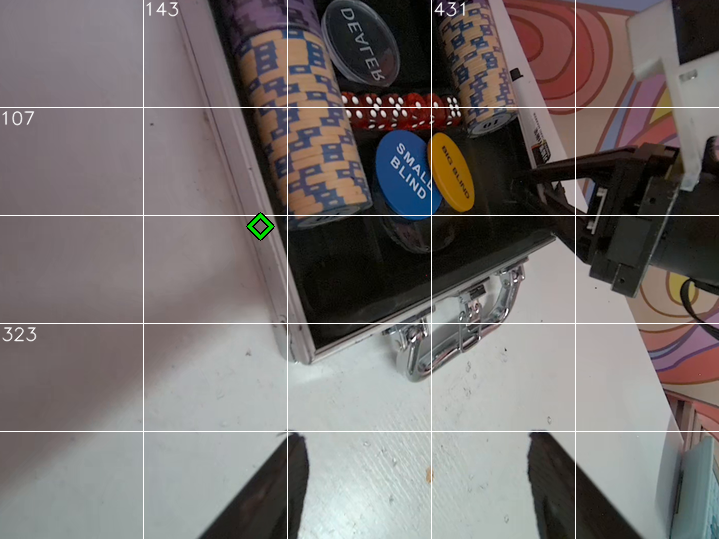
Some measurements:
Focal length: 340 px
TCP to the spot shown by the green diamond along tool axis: 2.7 inches.
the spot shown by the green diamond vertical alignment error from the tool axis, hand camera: Up: 1.5 inches.
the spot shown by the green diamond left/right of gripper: Left.
